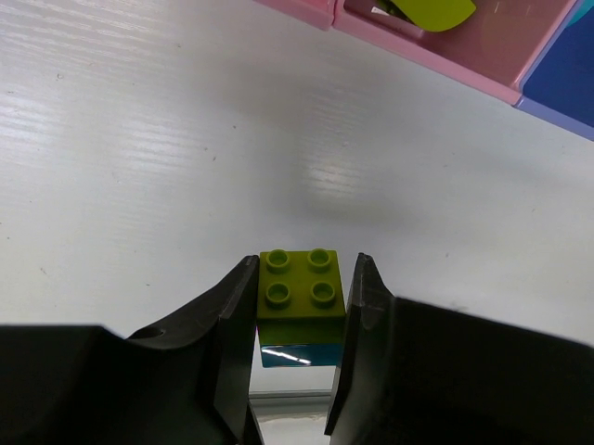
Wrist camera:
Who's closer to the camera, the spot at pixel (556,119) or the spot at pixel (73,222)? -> the spot at pixel (556,119)
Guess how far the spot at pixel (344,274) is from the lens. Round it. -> 0.28 meters
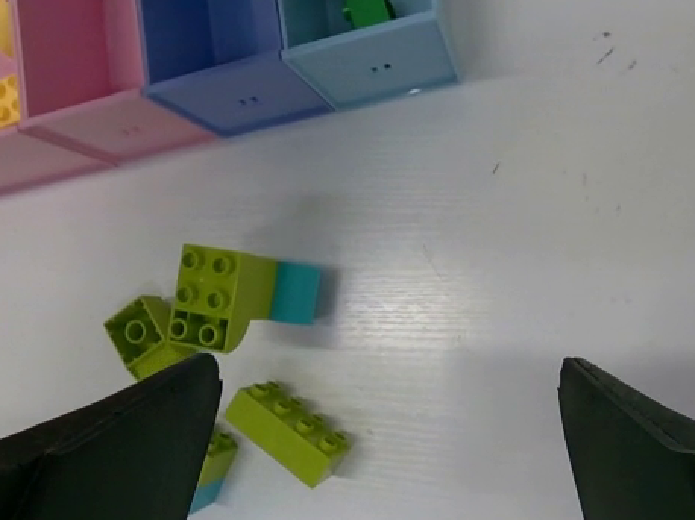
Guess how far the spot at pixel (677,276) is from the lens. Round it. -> 0.28 meters
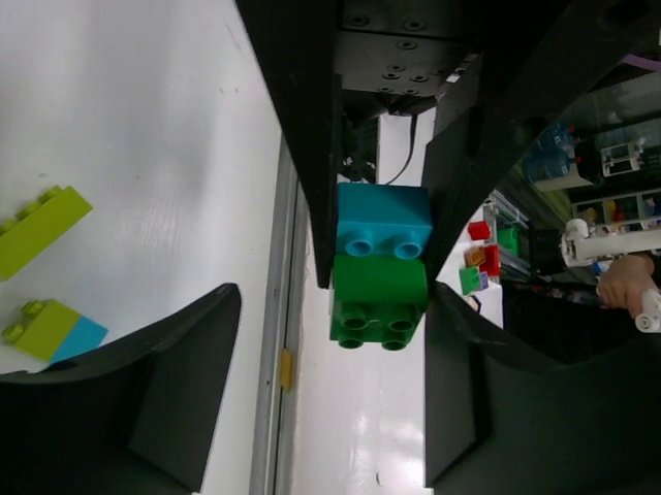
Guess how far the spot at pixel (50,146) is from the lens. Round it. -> 0.27 meters
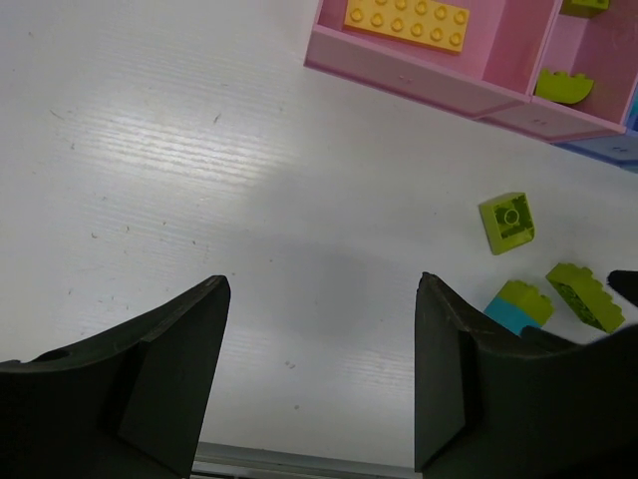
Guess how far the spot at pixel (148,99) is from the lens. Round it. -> 0.30 meters
